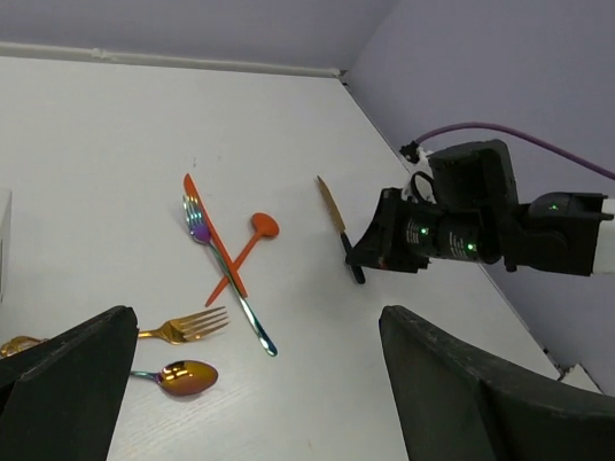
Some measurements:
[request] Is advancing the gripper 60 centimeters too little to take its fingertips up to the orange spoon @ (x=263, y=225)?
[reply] No.
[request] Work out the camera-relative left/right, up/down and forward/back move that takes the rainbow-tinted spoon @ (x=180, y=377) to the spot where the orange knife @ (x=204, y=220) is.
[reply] Right: 0.2 centimeters, up: 15.6 centimeters, forward: 13.0 centimeters.
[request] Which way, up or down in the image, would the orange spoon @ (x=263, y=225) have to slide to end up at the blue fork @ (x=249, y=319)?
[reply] Down.
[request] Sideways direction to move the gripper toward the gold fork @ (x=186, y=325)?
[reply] Left.
